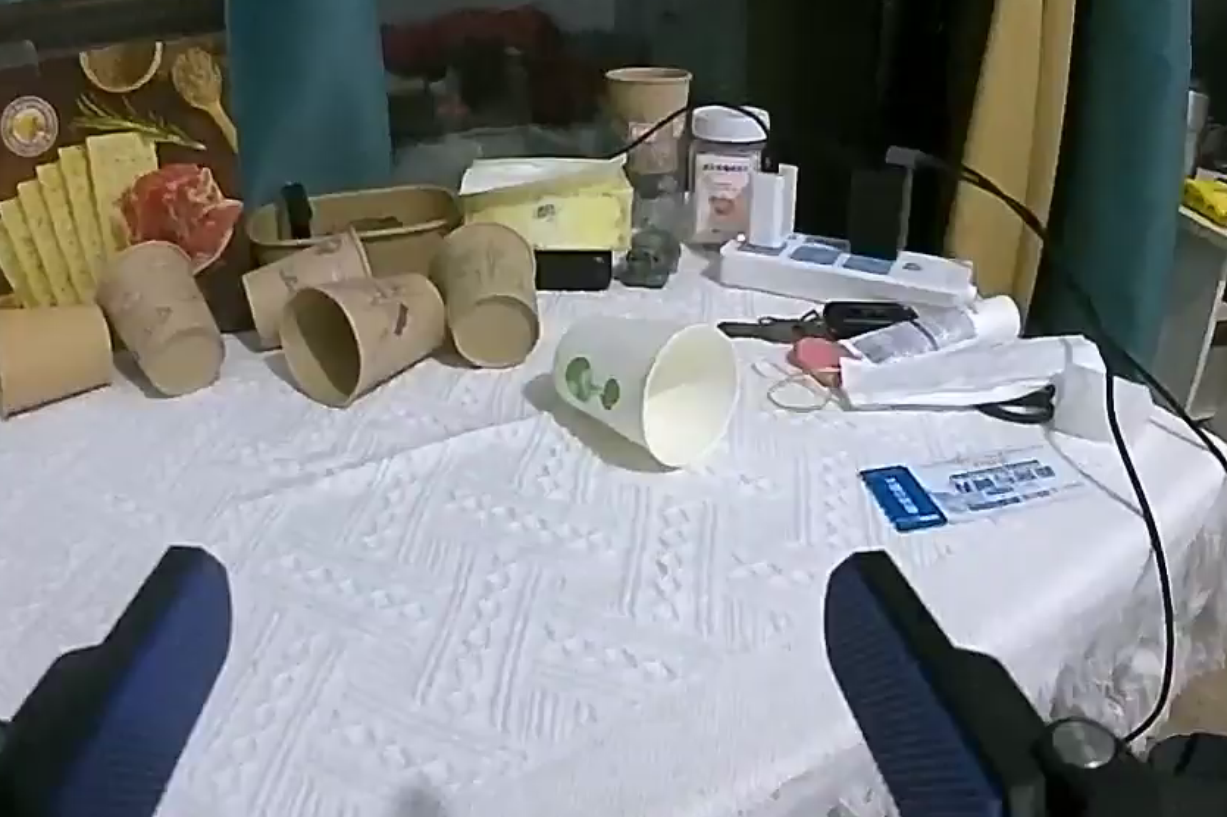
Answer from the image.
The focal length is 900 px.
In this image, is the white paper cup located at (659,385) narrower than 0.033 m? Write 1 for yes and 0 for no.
0
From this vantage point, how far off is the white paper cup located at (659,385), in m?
I'd say 0.464 m.
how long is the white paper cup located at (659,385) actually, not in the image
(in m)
I'd say 0.098 m.
